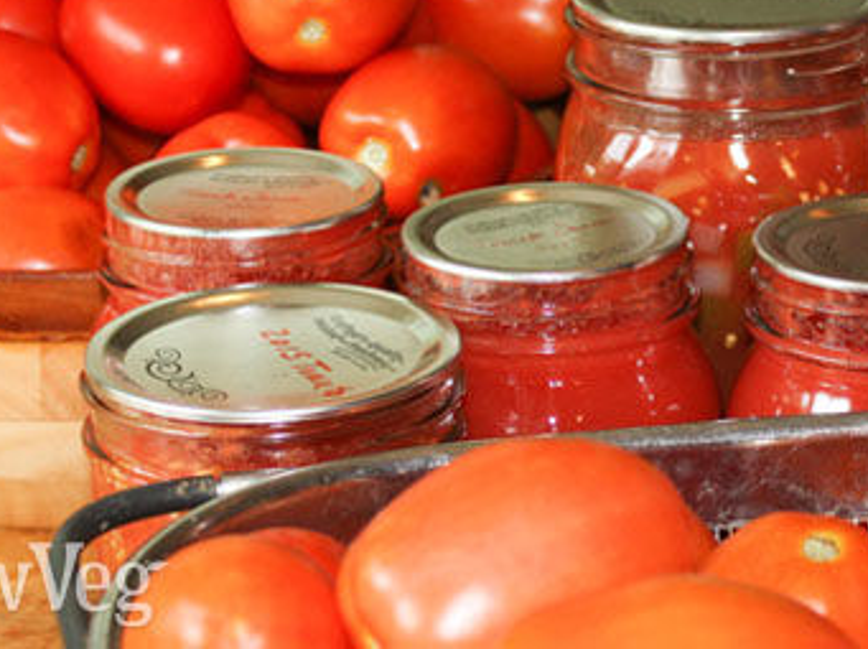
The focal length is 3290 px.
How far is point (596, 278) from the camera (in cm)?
80.3
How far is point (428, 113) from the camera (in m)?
0.97
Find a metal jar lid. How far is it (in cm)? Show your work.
Pixel: (268, 355)
Endpoints: (87, 365), (456, 344)
Span in the image = √((456 - 87)² + (365 - 344)²) = 370 px
True span ≈ 8.9 cm
Distance = focal length × true span / span in the image = 3290 × 8.9 / 370 = 79.1 cm
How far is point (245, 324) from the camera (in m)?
0.81
